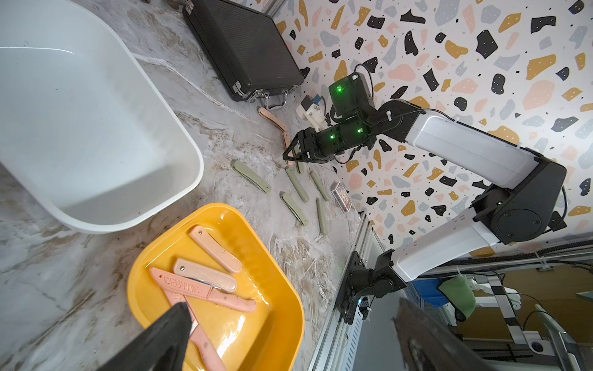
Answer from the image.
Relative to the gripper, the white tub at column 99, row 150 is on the left.
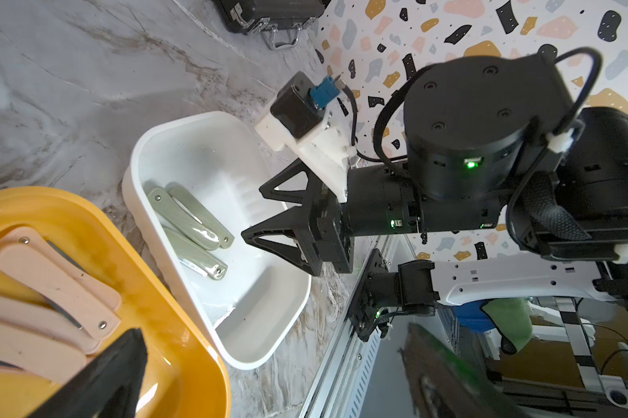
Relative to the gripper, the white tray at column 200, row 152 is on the left.
